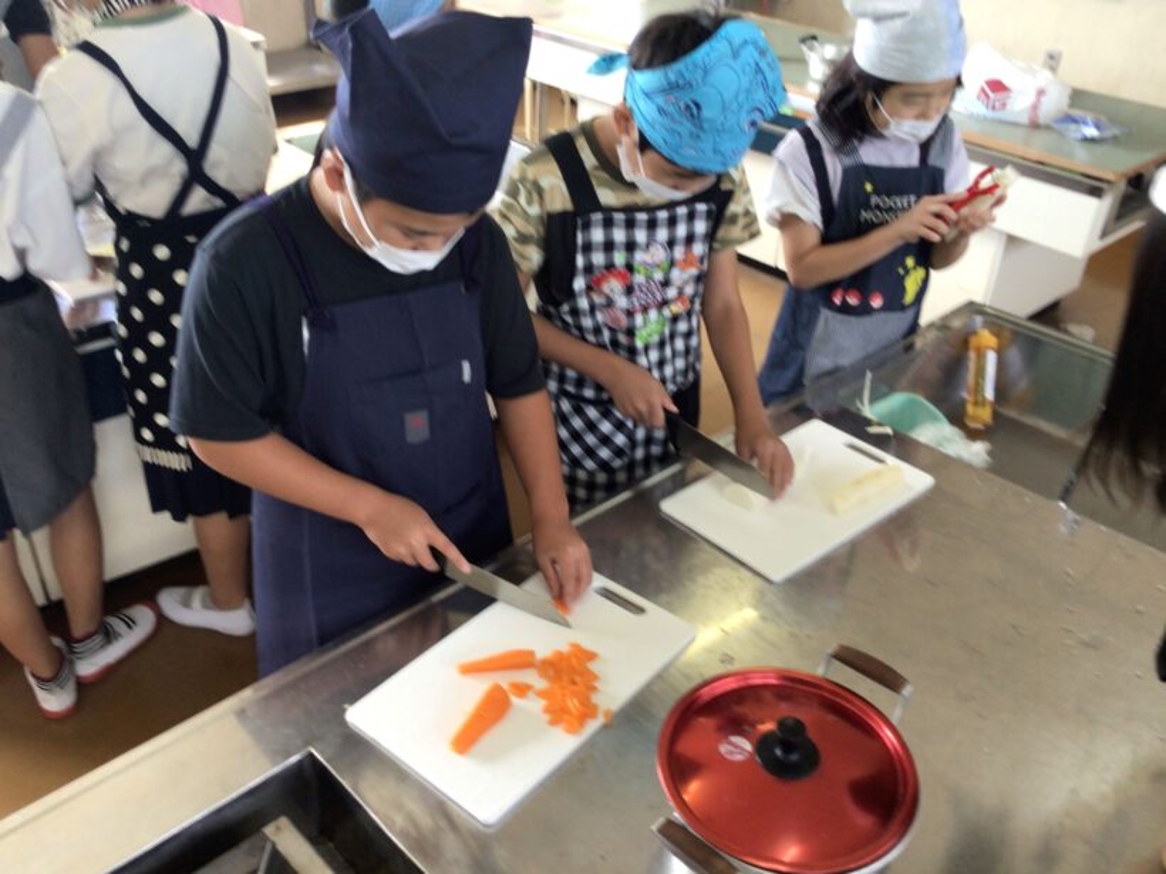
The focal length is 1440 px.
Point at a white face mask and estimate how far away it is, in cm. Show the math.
Position in the image: (383, 247)
Edges: (336, 205), (434, 267)
Apparent span = √((434 − 336)² + (267 − 205)²) = 116 px
Real span ≈ 13.3 cm
Distance from the camera = focal length × real span ÷ apparent span = 1440 × 13.3 ÷ 116 = 165.1 cm
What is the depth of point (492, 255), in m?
1.751
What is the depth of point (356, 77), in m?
1.495
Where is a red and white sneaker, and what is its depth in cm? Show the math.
Position in the image: (113, 641)
Edges: (77, 670), (154, 608)
Apparent span = √((154 − 77)² + (670 − 608)²) = 99 px
Real span ≈ 18.1 cm
Distance from the camera = focal length × real span ÷ apparent span = 1440 × 18.1 ÷ 99 = 263.3 cm
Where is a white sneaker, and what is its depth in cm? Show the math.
Position in the image: (205, 611)
Edges: (158, 597), (253, 626)
Apparent span = √((253 − 158)² + (626 − 597)²) = 99 px
Real span ≈ 18.9 cm
Distance from the camera = focal length × real span ÷ apparent span = 1440 × 18.9 ÷ 99 = 274.9 cm
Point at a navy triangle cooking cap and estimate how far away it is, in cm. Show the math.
Position in the image: (427, 104)
Edges: (424, 209), (430, 19)
Apparent span = √((430 − 424)² + (209 − 19)²) = 190 px
Real span ≈ 20.3 cm
Distance from the camera = focal length × real span ÷ apparent span = 1440 × 20.3 ÷ 190 = 153.9 cm
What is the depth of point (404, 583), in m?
1.859
